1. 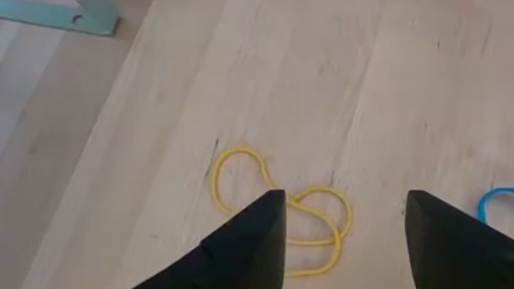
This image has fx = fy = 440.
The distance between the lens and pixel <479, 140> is twenty-one centimetres.
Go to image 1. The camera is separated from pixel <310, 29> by twenty-five centimetres.
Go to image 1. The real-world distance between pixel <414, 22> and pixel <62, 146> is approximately twenty-one centimetres.
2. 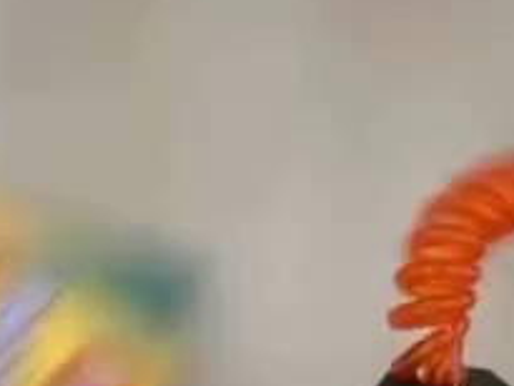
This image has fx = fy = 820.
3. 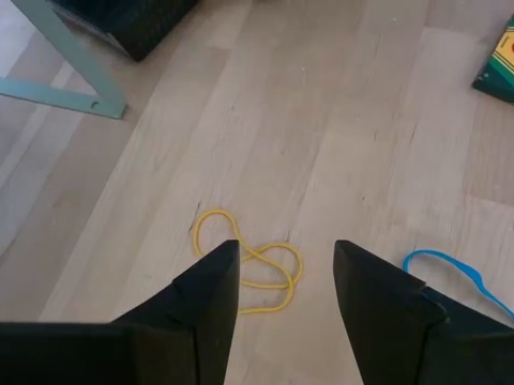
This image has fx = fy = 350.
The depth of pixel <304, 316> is twenty-one centimetres.
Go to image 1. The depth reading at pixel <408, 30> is twenty-four centimetres.
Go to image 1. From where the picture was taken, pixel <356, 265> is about twenty-one centimetres away.
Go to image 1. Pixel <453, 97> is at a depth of twenty-two centimetres.
